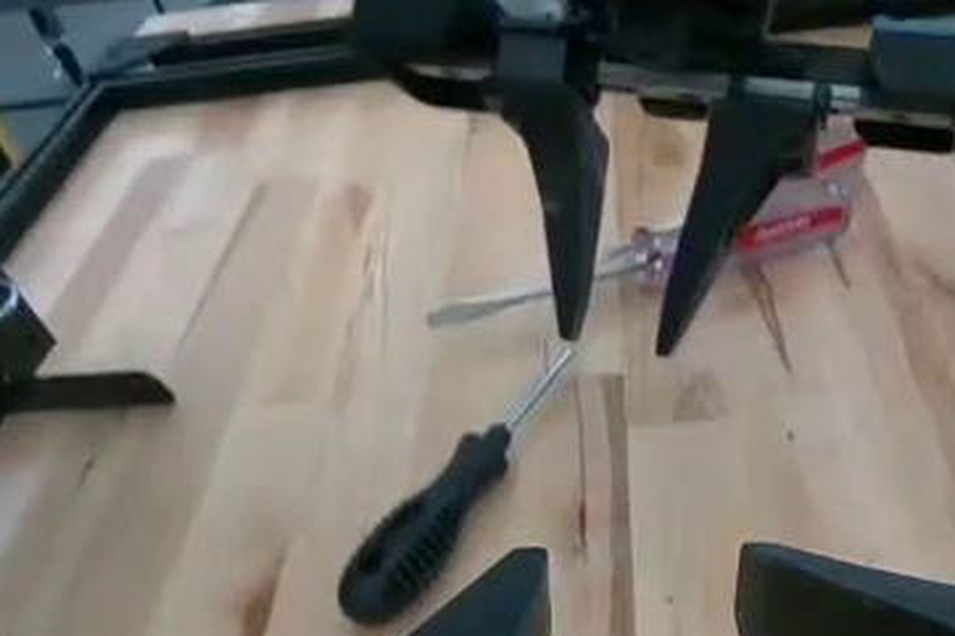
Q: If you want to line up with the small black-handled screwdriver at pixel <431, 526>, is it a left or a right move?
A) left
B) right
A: A
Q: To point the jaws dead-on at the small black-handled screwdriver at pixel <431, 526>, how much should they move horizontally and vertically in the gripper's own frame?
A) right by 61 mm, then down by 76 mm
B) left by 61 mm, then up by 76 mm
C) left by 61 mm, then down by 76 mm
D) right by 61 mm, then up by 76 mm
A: C
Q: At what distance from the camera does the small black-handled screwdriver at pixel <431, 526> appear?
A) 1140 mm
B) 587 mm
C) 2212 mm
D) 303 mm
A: D
